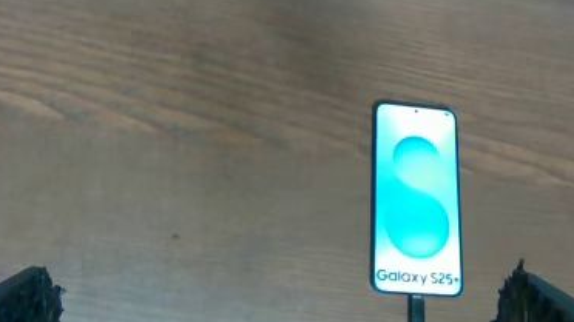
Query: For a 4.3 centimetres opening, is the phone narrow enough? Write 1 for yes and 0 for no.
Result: 0
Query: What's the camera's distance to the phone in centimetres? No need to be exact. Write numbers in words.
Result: forty centimetres
